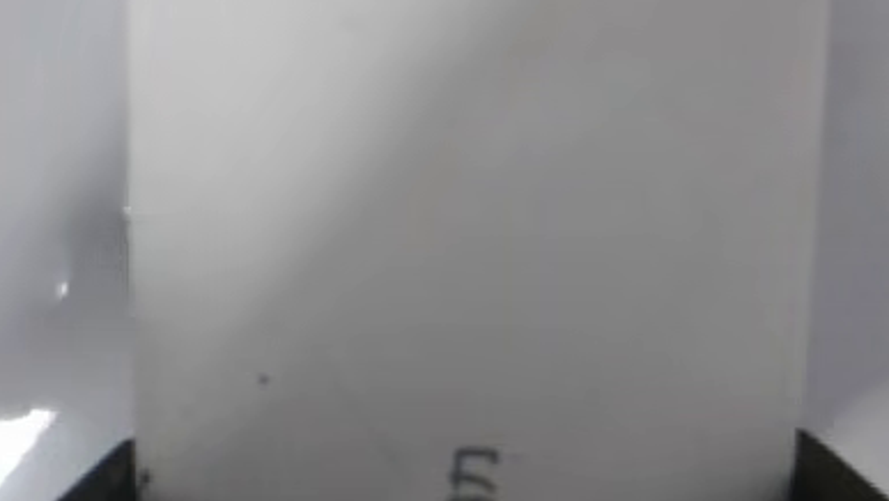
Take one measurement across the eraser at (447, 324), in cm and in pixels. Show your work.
Physical size ≈ 6.0 cm
Endpoints: (137, 321), (805, 328)
Size in the image = √((805 − 137)² + (328 − 321)²) = 668 px
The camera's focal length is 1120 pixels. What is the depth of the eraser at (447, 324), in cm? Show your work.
Depth = focal length × physical size / size in the image = 1120 × 6.0 / 668 = 10.1 cm
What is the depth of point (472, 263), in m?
0.10
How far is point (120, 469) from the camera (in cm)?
10.6
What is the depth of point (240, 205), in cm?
9.9
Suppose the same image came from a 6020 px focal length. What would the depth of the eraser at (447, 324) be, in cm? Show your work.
Depth = focal length × physical size / size in the image = 6020 × 6.0 / 668 = 54.1 cm
